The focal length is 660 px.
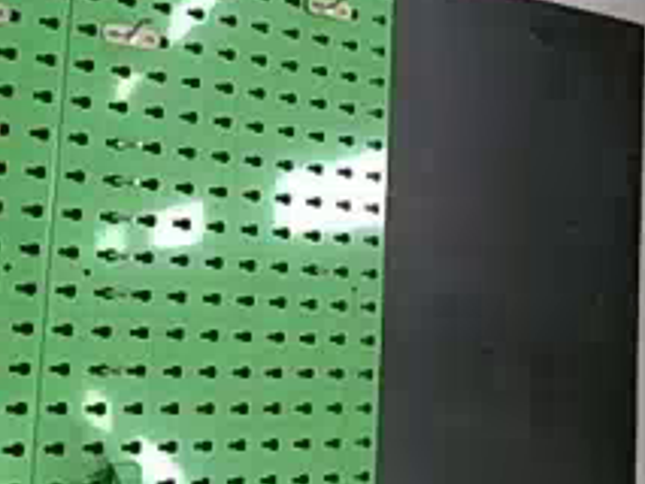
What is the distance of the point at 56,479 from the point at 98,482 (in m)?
0.054

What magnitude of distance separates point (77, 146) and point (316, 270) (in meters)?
0.387

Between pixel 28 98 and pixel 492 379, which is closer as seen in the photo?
pixel 28 98

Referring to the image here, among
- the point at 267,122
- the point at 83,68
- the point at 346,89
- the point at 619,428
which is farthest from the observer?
the point at 619,428

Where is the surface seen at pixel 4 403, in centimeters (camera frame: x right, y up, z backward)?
(-38.7, -19.9, -74.7)

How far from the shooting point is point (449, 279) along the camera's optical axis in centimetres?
115.8

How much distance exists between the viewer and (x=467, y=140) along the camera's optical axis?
1.183m

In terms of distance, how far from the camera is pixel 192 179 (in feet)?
2.881

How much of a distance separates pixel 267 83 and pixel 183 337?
382 mm

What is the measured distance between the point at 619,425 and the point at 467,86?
0.689 meters

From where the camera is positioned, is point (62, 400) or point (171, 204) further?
point (171, 204)

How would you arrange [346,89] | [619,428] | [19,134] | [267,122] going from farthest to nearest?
[619,428], [346,89], [267,122], [19,134]

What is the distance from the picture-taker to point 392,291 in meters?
1.103

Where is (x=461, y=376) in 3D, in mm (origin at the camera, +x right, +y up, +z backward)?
(226, -226, -1166)

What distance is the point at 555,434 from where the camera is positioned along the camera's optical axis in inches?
49.53

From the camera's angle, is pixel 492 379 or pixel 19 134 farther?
pixel 492 379

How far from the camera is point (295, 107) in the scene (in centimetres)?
96.0

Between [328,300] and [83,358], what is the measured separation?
361mm

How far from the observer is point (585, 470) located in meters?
1.290

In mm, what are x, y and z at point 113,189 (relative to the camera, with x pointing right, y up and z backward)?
(-274, 70, -824)

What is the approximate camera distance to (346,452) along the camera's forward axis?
97.7cm

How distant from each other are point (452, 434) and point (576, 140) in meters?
0.585

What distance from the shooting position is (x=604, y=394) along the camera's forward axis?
51.73 inches
